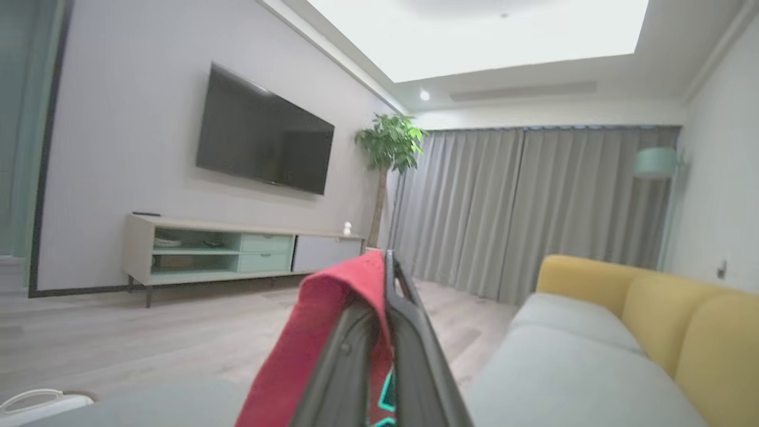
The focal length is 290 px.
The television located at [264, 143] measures 0.70 meters across.
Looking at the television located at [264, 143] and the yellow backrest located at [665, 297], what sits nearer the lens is the yellow backrest.
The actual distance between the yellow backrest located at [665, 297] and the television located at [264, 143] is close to 2.69 meters.
